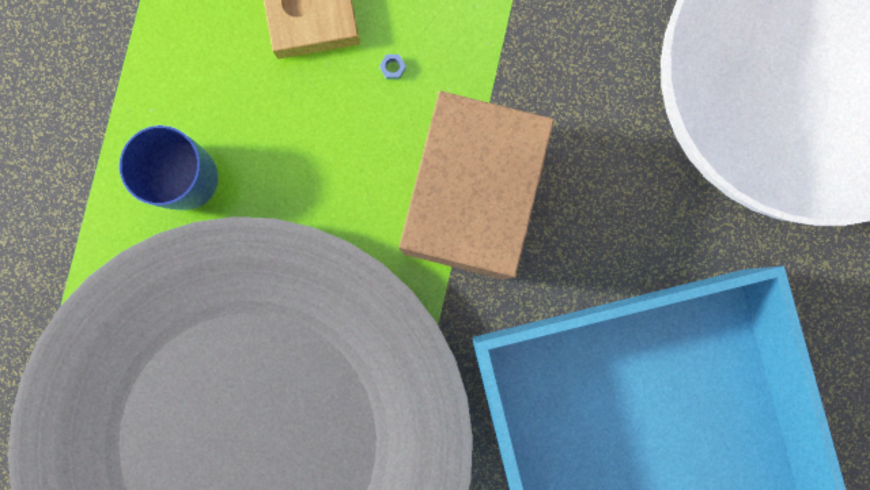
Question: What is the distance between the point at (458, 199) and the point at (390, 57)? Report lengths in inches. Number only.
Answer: 4.5

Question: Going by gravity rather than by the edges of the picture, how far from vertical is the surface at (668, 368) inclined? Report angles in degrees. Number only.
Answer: 90

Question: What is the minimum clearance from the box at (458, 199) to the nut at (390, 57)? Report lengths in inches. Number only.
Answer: 1.3

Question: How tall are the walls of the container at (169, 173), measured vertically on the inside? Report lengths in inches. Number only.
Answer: 1.4

